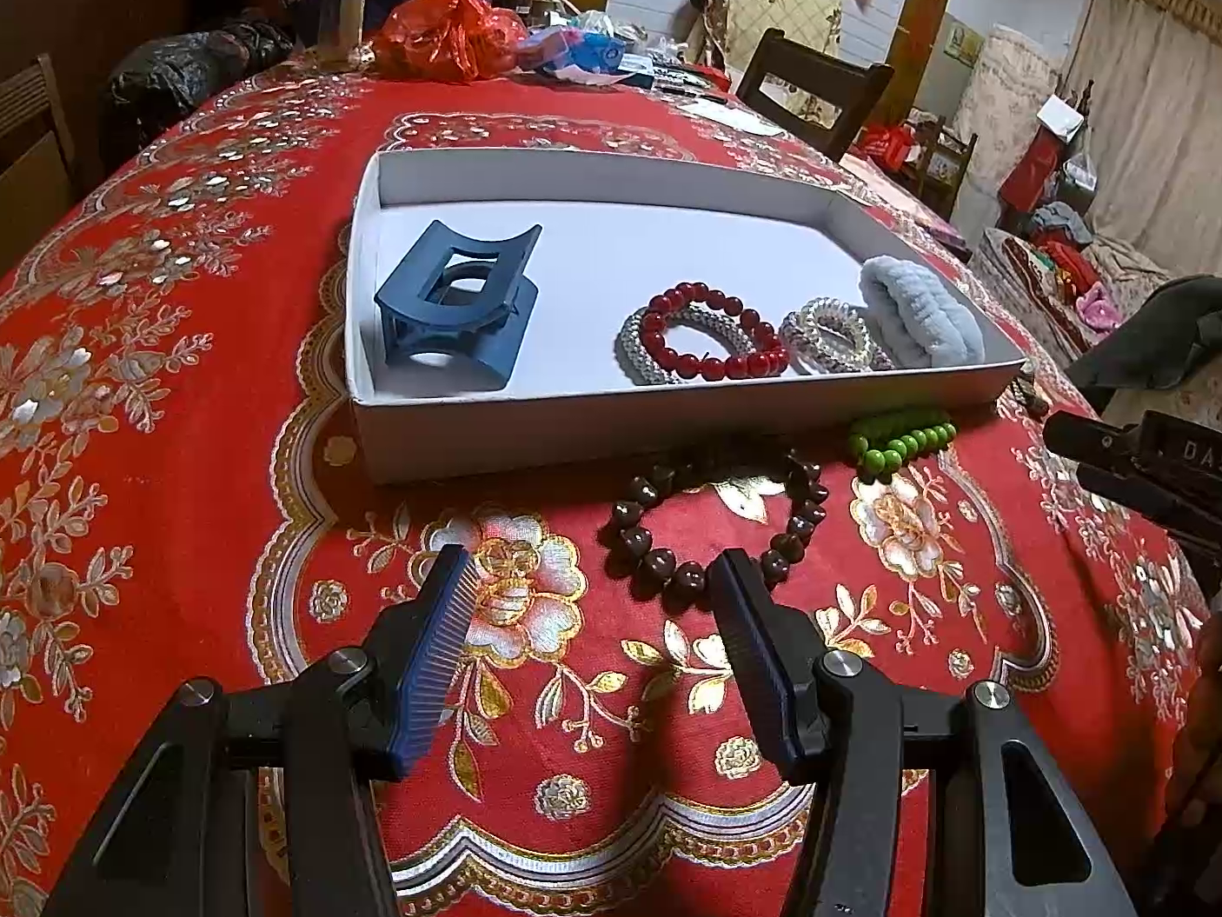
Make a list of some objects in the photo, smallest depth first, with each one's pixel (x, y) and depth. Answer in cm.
1. dark brown bead bracelet: [685, 581], 14.3 cm
2. green bead bracelet: [879, 445], 20.0 cm
3. silver bracelet: [637, 361], 20.2 cm
4. red bead bracelet: [771, 357], 21.3 cm
5. blue hair claw clip: [452, 293], 21.8 cm
6. silver bracelet: [826, 334], 23.8 cm
7. light blue fluffy scrunchie: [917, 319], 24.1 cm
8. white shallow box: [620, 230], 29.3 cm
9. dark wooden chair: [855, 90], 64.7 cm
10. red plastic bag: [889, 147], 251.6 cm
11. dark wooden chair: [940, 194], 259.9 cm

